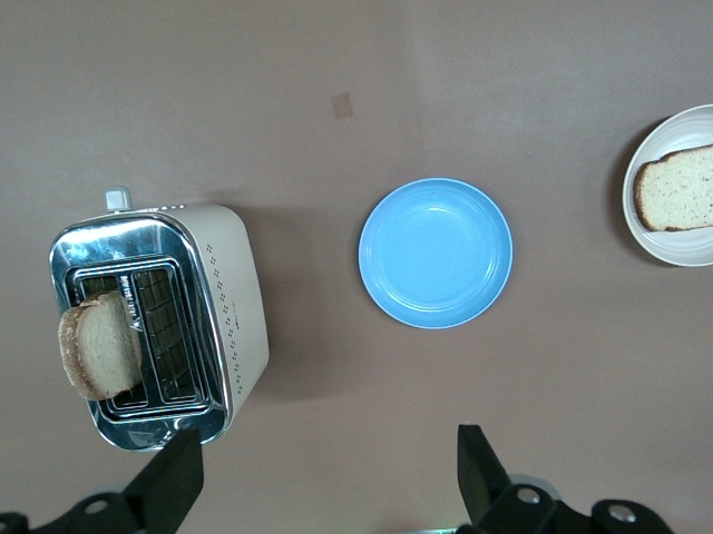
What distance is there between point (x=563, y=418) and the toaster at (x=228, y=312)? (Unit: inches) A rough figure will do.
20 inches
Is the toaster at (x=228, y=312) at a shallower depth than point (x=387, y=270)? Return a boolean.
true
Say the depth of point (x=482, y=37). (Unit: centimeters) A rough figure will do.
53 centimeters
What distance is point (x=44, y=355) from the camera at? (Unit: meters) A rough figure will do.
0.63 meters
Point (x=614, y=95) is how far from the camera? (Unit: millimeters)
538 millimeters
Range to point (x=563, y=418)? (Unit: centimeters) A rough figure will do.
63 centimeters
